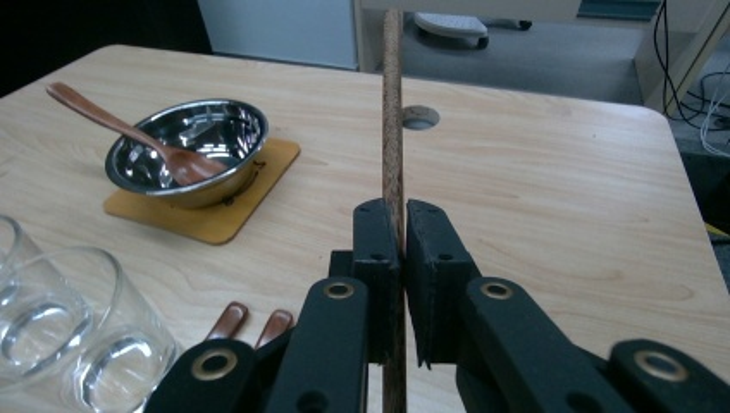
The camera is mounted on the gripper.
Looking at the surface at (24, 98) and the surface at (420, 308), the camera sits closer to the surface at (420, 308).
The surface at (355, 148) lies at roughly 37.9 cm from the camera.
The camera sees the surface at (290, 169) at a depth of 36.3 cm.
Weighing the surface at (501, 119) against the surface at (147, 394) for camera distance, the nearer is the surface at (147, 394).
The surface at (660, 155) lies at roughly 34.6 cm from the camera.
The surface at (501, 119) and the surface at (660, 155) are 14.7 cm apart.
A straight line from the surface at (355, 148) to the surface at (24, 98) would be 47.1 cm long.
